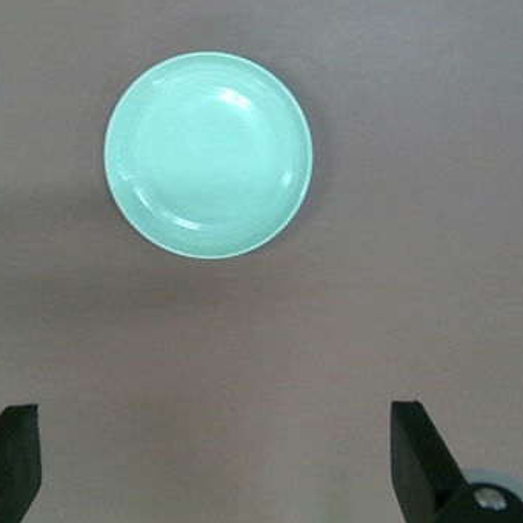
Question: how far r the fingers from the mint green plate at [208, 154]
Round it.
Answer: About 44 centimetres from the mint green plate.

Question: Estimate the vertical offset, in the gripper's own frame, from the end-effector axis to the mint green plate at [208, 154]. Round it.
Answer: Move 5 centimetres up.

